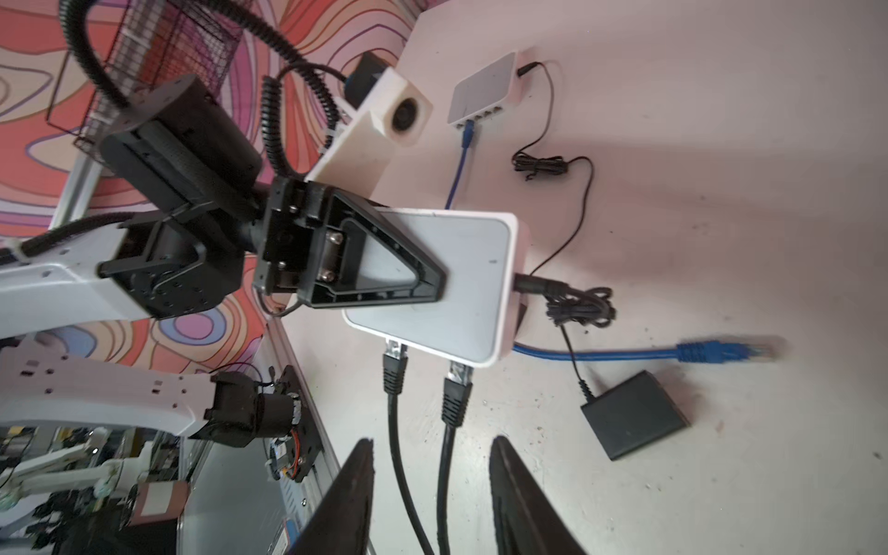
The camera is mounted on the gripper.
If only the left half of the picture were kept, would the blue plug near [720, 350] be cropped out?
yes
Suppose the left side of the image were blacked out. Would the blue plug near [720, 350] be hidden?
no
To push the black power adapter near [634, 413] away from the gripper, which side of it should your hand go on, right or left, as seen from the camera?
left
